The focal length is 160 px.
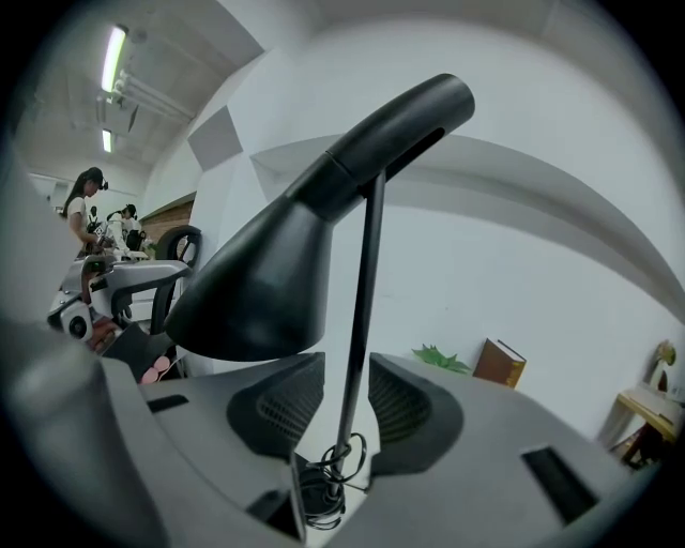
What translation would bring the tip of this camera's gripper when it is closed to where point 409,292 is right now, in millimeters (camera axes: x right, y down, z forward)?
(196, 4, 344)

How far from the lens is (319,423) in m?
0.518

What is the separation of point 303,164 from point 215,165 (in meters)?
0.456

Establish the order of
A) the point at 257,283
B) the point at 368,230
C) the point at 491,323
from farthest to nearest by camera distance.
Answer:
the point at 491,323
the point at 368,230
the point at 257,283

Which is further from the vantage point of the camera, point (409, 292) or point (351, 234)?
point (351, 234)

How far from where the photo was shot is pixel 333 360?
510mm

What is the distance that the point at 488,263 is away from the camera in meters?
0.378

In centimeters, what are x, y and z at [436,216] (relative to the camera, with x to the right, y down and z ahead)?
(27.1, -16.7, 42.6)

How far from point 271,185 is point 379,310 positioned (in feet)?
2.266

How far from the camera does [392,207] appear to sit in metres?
0.467

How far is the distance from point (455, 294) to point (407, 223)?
0.253 metres

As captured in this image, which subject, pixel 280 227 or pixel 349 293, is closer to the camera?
pixel 280 227

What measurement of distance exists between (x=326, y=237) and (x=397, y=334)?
0.436 metres

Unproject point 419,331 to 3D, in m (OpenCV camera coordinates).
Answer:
(0.221, 0.172, 0.439)

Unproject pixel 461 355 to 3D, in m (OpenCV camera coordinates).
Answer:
(0.356, 0.251, 0.396)

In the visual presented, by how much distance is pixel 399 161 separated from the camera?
0.103m

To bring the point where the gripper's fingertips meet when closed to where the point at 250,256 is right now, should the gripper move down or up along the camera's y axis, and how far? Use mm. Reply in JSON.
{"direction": "up", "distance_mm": 62}

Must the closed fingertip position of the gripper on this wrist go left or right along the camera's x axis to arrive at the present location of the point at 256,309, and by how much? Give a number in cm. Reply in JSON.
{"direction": "left", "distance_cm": 4.2}

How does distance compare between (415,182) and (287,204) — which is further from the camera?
(415,182)

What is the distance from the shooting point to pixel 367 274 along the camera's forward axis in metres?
0.107

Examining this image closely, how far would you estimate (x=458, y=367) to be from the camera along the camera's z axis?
1.131ft

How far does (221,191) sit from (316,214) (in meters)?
0.690

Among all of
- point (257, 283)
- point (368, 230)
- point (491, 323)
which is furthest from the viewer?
point (491, 323)

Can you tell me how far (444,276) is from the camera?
42.0 centimetres

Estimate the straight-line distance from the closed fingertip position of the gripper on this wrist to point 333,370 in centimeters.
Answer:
49.2

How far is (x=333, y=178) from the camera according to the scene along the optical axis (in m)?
0.086

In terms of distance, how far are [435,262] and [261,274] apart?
463mm
